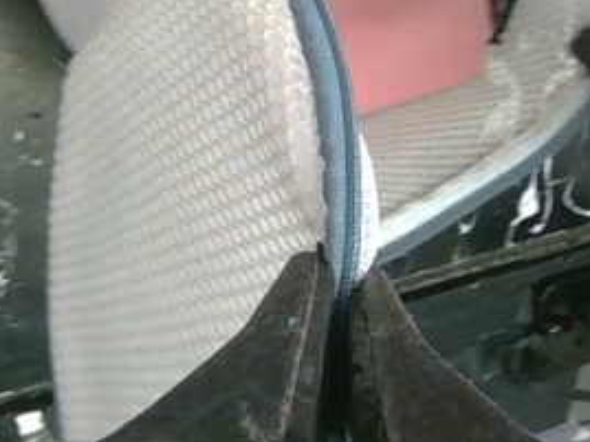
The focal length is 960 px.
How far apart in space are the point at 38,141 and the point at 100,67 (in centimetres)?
17.9

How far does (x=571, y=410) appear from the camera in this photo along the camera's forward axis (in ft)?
2.06

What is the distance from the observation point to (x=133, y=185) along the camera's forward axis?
7.39 inches

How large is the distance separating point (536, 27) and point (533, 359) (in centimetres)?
29.1

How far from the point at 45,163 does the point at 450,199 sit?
16.1cm

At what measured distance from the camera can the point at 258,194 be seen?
0.525 ft

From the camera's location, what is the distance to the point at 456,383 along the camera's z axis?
91 millimetres

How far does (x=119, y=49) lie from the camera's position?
19.6 cm

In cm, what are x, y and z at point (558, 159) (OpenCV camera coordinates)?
(14.8, -3.5, 52.6)

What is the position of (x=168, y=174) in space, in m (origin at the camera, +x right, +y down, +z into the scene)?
(-0.023, -0.009, 0.179)

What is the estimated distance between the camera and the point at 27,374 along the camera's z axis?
16.22 inches

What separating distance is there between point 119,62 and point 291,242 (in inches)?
2.63

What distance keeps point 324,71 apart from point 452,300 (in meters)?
0.39

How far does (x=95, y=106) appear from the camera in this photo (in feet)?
0.66

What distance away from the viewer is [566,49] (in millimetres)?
333

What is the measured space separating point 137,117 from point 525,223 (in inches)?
15.02

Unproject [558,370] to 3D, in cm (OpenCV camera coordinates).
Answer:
(16.4, 9.3, 59.1)

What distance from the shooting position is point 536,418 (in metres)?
0.61
